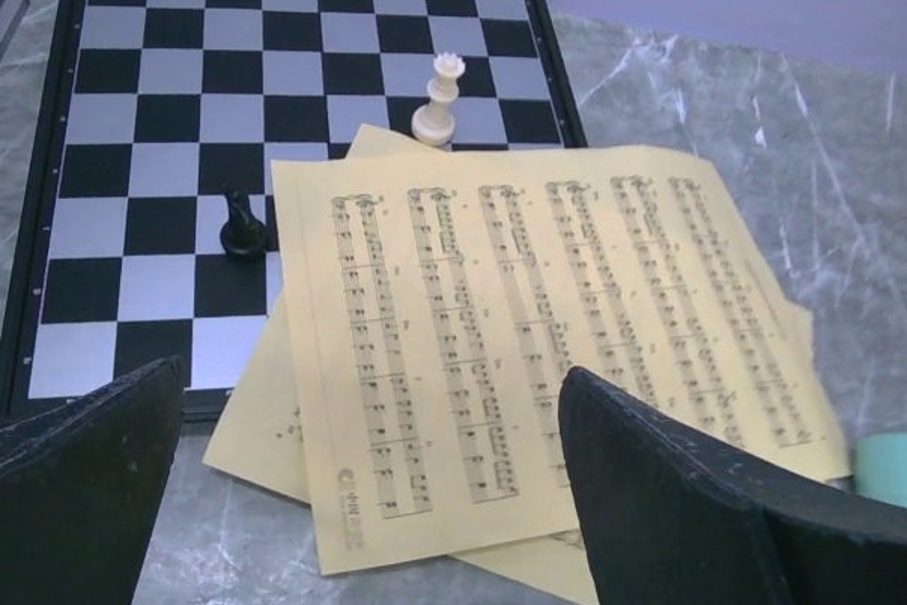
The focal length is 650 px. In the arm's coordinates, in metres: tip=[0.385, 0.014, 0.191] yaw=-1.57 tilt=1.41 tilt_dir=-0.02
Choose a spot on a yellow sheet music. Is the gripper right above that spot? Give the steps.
Yellow sheet music: pixel (456, 291)
Where the gripper would land: (336, 515)
Gap right in the image ≈ 0.056 m
Gap up in the image ≈ 0.113 m
Image right, in the arm's axes = (cos(yaw), sin(yaw)) = (cos(-1.57), sin(-1.57)) = (0.001, -1.000)
Image up, in the arm's axes = (-sin(yaw), cos(yaw)) = (1.000, 0.001)
Move = gap right × image right + gap up × image up = 0.056 × (0.001, -1.000) + 0.113 × (1.000, 0.001) = (0.113, -0.056) m
Target = tip + move = (0.385, 0.014) + (0.113, -0.056) = (0.498, -0.042) m
Distance to move = √(0.113² + (-0.056)²) = 0.126 m
Lined up (within 0.02 m)? 0.126 ≥ 0.02, so no
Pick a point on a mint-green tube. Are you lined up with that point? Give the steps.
Mint-green tube: pixel (904, 467)
Where the gripper would land: (336, 515)
Gap right in the image ≈ 0.273 m
Gap up in the image ≈ 0.027 m
Image right, in the arm's axes = (cos(yaw), sin(yaw)) = (cos(-1.57), sin(-1.57)) = (0.001, -1.000)
Image up, in the arm's axes = (-sin(yaw), cos(yaw)) = (1.000, 0.001)
Move = gap right × image right + gap up × image up = 0.273 × (0.001, -1.000) + 0.027 × (1.000, 0.001) = (0.027, -0.273) m
Target = tip + move = (0.385, 0.014) + (0.027, -0.273) = (0.412, -0.259) m
Distance to move = √(0.027² + (-0.273)²) = 0.274 m
Lined up (within 0.02 m)? 0.274 ≥ 0.02, so no
